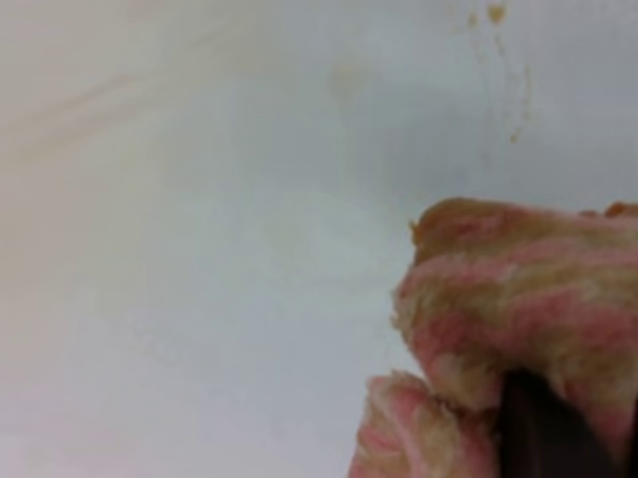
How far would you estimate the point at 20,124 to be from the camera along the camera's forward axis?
0.843 ft

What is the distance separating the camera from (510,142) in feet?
0.833

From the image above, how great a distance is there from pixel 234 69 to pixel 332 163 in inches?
2.29

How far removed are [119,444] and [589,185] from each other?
8.61 inches

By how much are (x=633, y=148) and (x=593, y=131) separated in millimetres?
17

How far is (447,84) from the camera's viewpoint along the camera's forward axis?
257 mm

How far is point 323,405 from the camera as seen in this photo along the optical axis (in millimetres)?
246

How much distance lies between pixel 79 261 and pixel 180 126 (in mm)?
70

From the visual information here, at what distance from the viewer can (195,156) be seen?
25.6cm

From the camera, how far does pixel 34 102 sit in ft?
0.846

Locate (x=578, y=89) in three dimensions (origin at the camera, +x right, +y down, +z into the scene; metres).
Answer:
(0.113, -0.070, 0.255)

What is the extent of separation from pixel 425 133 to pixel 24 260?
17.5 cm

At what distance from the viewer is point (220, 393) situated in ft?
0.812

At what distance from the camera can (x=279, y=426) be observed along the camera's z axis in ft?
0.808

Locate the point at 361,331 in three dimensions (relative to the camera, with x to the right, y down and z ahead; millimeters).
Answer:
(22, 31, 249)

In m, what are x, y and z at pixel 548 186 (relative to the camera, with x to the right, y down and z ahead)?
(0.099, -0.029, 0.251)

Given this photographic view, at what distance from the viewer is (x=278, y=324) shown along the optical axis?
0.818 ft
